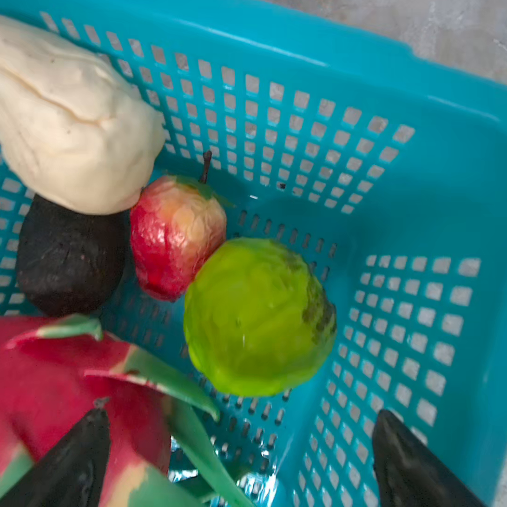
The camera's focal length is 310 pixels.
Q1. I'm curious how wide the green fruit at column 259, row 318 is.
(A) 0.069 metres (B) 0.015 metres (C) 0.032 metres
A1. (A) 0.069 metres

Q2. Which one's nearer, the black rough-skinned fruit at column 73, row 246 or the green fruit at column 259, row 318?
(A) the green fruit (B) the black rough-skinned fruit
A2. (A) the green fruit

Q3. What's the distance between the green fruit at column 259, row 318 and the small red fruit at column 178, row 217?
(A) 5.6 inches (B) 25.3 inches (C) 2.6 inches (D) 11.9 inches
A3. (C) 2.6 inches

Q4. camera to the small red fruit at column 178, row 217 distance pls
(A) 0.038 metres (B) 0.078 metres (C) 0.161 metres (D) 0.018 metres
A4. (C) 0.161 metres

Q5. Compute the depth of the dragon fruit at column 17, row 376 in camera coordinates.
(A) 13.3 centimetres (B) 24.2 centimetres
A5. (A) 13.3 centimetres

